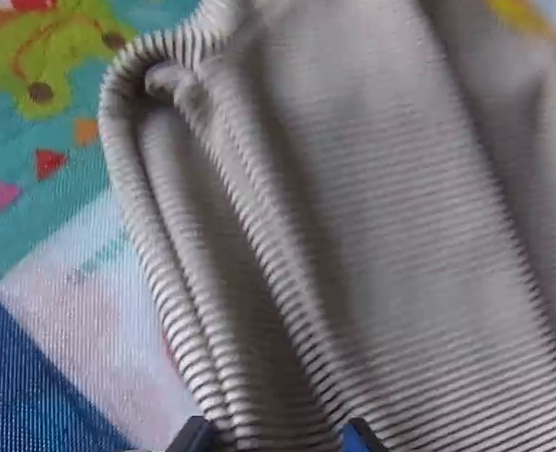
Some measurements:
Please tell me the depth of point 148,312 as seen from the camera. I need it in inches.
Approximately 7.8 inches.

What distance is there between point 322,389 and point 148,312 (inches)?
Approximately 2.9 inches.

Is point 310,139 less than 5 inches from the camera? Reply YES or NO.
NO.

